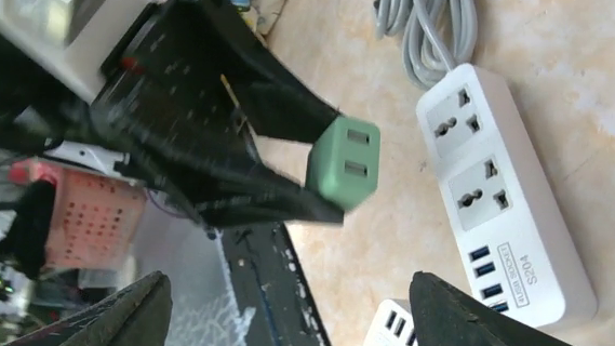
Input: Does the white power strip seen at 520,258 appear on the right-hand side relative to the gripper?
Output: yes
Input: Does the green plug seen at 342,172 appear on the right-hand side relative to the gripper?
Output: yes
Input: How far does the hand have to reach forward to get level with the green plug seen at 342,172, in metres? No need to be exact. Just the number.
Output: 0.08
